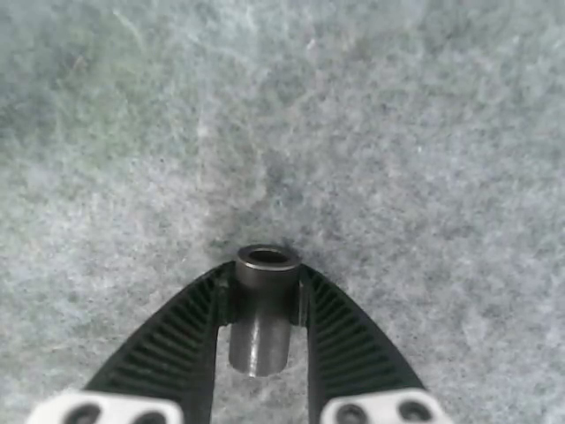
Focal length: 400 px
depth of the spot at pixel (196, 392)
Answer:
81mm
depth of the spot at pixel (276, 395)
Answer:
135mm
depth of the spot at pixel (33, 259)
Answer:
125mm
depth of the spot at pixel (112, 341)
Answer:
132mm
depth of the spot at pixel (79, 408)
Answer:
71mm
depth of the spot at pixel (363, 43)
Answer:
105mm
